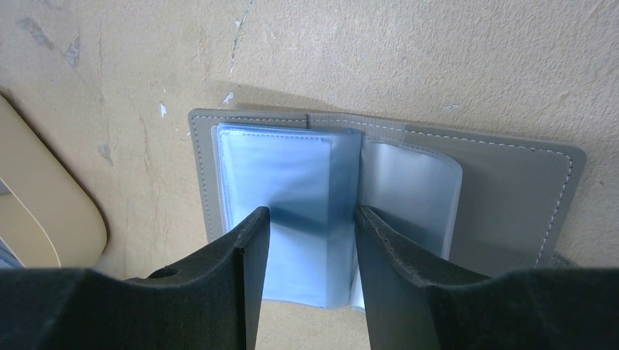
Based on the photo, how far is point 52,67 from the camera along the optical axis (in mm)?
229

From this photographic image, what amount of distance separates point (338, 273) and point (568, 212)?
9.7 cm

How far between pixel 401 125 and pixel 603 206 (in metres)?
0.074

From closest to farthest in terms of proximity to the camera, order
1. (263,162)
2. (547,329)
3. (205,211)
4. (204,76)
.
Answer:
1. (547,329)
2. (263,162)
3. (204,76)
4. (205,211)

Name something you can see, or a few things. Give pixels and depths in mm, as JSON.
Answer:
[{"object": "gold tin", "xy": [44, 208], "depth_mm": 241}, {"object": "card holder", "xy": [504, 183], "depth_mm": 118}]

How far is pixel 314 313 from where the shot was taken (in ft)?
0.646

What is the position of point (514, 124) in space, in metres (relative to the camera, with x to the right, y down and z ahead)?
(0.070, -0.020, 0.110)

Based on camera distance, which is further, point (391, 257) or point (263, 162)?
point (263, 162)

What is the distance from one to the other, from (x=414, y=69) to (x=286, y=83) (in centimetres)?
5.7

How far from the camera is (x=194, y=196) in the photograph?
0.208 metres

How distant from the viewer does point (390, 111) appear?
0.129 metres

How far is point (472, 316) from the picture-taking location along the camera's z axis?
0.046 meters

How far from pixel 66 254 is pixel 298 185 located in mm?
225

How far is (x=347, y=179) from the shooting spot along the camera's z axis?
0.137 metres

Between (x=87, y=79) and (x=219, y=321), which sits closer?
(x=219, y=321)

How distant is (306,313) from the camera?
7.90 inches

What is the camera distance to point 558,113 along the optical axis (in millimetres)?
104

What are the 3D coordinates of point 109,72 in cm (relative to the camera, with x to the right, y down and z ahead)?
(-13.2, -6.9, 20.1)
